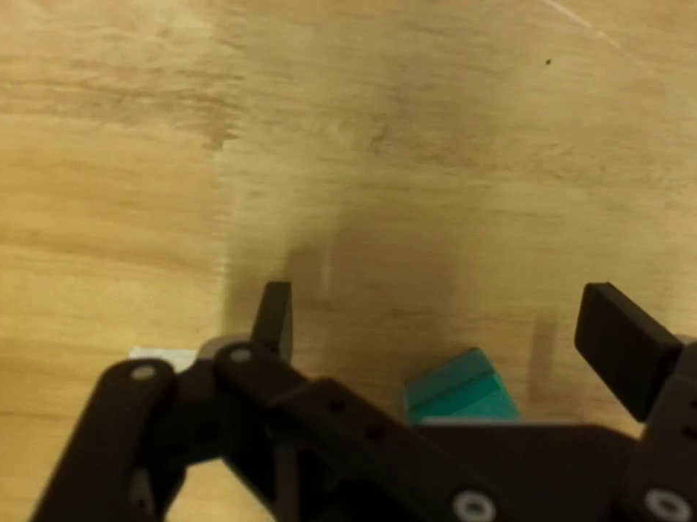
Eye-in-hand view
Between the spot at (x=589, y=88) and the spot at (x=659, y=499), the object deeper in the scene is the spot at (x=589, y=88).
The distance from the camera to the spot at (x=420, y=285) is 0.187 m.
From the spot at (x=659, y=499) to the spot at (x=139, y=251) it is 0.166 m.
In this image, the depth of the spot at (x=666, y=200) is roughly 0.180 m.
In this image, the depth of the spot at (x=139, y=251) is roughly 0.186 m.
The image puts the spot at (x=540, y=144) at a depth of 0.177 m.
